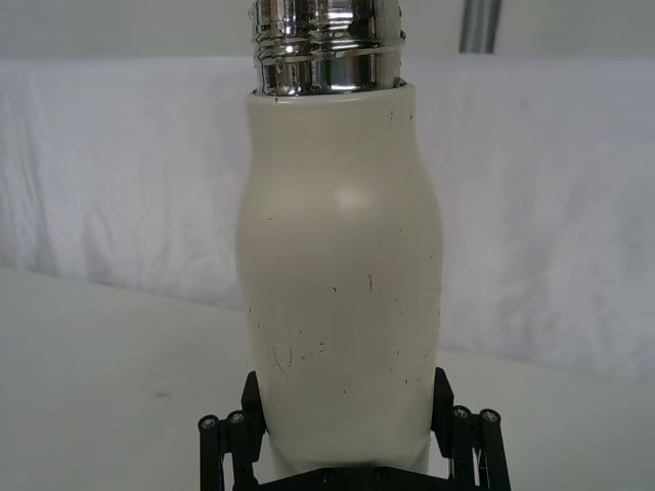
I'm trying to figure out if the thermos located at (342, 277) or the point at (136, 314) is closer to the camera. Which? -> The thermos located at (342, 277)
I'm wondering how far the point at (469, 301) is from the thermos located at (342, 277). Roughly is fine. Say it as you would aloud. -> Four hundred twenty-four millimetres
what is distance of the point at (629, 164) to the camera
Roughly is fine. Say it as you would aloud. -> Four hundred four millimetres
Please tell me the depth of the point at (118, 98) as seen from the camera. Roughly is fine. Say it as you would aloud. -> Five hundred forty-four millimetres
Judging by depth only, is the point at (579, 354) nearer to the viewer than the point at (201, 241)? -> Yes
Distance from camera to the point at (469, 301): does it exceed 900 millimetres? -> No
